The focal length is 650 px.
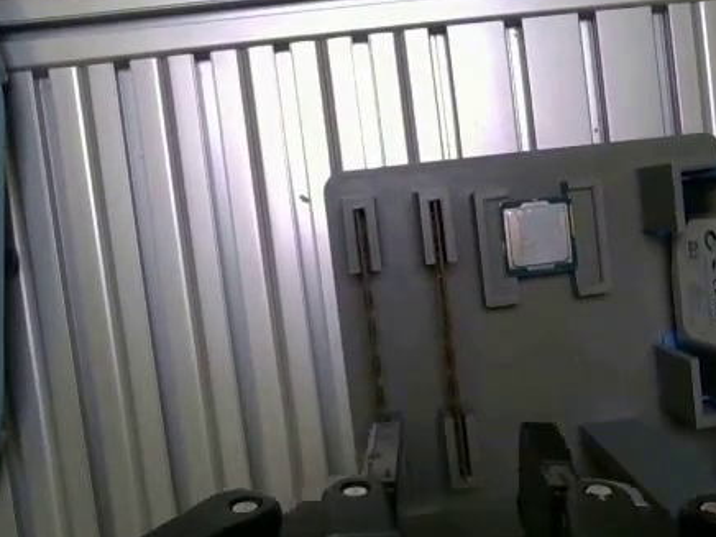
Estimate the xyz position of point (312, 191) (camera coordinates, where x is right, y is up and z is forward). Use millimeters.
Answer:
(-23, 39, 332)

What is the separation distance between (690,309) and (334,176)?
0.612 feet

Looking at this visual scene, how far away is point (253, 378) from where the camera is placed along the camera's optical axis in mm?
339

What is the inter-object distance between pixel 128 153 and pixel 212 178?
0.04 m

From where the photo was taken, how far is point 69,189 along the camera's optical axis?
1.094 feet

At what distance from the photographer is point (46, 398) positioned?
1.119ft

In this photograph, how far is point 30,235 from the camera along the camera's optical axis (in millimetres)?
335

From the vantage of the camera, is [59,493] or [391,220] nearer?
[391,220]

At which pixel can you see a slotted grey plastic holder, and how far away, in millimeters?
[555,360], 328 millimeters

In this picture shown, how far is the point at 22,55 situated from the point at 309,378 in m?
0.21

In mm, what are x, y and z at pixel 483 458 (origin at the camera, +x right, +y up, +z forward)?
(65, -98, 332)

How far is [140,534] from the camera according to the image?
0.34m

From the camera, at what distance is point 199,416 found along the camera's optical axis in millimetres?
340

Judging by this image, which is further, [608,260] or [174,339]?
[174,339]

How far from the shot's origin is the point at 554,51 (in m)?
0.32

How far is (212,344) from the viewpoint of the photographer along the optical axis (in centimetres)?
33.8

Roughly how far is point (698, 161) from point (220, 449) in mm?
287
